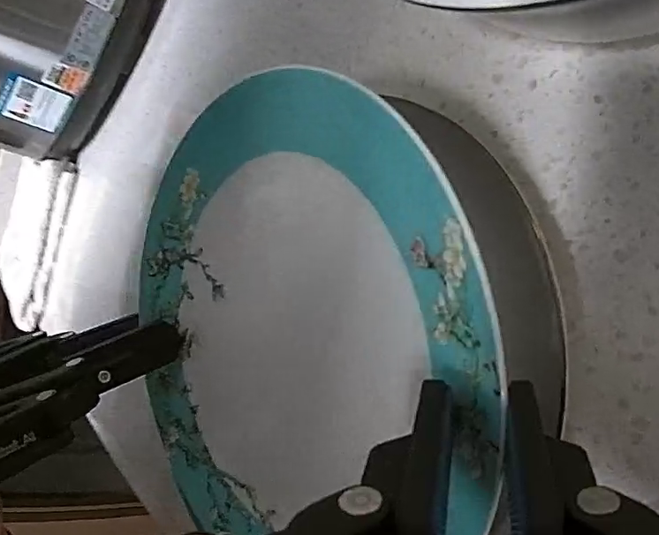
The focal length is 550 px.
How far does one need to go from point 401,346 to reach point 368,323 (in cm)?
1.4

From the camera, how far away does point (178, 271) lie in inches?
9.34

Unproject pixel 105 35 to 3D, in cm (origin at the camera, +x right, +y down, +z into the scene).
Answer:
(-18.0, -16.9, 36.2)

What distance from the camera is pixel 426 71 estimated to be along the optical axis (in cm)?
18.3

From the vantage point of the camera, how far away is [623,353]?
120 mm

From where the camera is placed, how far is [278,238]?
18.9 cm

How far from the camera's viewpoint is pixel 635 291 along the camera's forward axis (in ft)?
0.39

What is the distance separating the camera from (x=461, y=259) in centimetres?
12.1

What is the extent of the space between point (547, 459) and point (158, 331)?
0.19 meters

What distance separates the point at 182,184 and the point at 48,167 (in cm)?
31.1

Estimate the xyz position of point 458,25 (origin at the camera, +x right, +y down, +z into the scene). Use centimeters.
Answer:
(4.3, -8.7, 17.7)

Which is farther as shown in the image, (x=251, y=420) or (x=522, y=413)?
(x=251, y=420)

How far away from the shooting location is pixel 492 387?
0.11m

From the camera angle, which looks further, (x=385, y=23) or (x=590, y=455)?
(x=385, y=23)

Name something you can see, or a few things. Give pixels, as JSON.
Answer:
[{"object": "steel cooker", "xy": [27, 6]}]

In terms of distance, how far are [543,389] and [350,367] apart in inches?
2.33

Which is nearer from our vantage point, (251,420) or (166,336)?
(251,420)

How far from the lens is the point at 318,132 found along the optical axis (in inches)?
6.59
